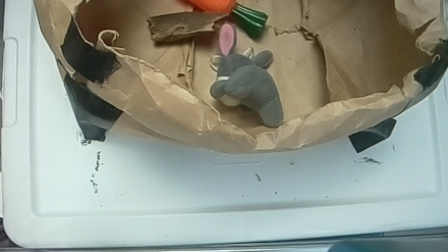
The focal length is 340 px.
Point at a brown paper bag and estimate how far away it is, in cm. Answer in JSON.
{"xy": [355, 21], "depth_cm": 28.8}
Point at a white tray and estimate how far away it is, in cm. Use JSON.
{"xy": [122, 190], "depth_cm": 28.5}
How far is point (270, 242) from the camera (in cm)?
27.9
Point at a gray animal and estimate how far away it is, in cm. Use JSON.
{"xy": [244, 83], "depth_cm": 24.0}
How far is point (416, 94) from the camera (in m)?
0.166
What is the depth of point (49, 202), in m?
0.286
